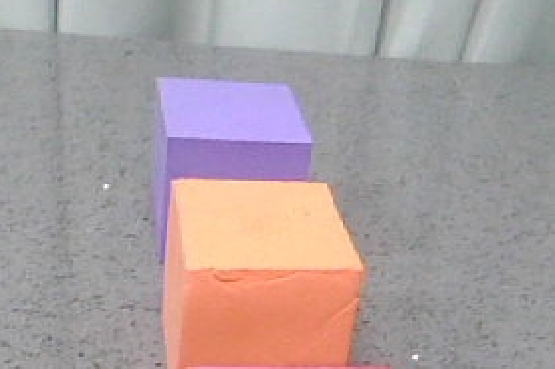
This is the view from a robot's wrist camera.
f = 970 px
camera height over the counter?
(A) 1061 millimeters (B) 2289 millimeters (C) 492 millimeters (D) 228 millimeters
(D)
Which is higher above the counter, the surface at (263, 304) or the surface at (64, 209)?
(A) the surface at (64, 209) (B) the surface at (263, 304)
(B)
